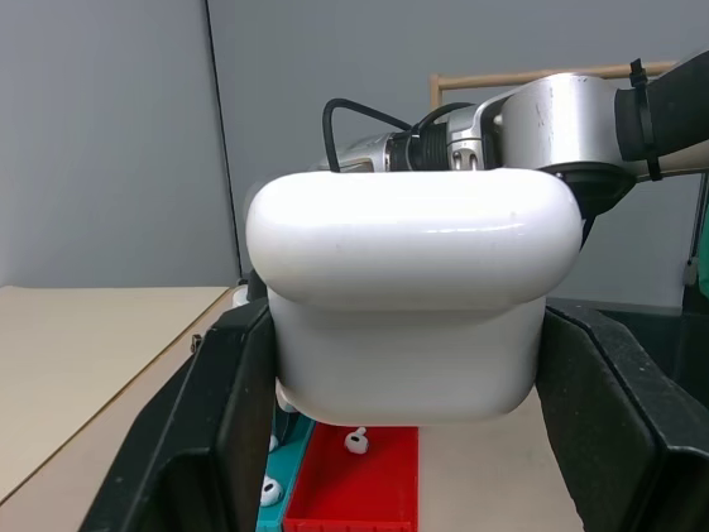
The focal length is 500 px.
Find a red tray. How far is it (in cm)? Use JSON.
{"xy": [372, 531], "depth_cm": 25.4}
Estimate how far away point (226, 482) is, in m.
0.063
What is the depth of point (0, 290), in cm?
75.6
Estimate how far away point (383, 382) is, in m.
0.091
